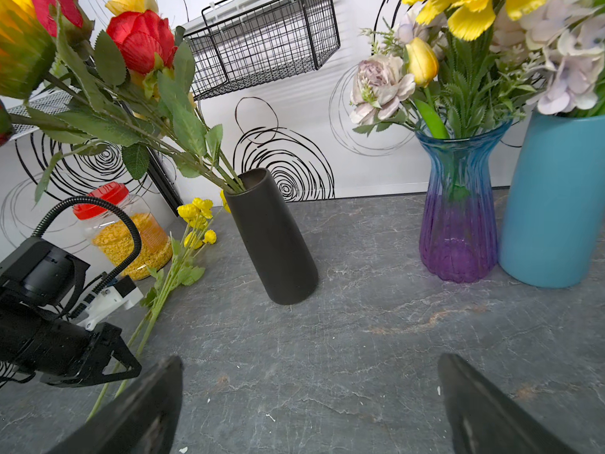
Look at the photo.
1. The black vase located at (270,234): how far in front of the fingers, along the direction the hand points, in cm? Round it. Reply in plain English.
27 cm from the fingertips.
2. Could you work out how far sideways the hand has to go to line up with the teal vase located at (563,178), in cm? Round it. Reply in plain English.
Roughly 26 cm right for the teal vase located at (563,178).
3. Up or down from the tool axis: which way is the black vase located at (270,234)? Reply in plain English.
To aim directly at the black vase located at (270,234), the end effector must shift, in its own frame, down.
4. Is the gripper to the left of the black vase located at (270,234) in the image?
No.
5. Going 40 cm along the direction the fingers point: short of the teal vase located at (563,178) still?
No.
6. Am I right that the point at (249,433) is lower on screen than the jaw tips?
Yes.
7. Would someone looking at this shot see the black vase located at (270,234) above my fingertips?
Yes.
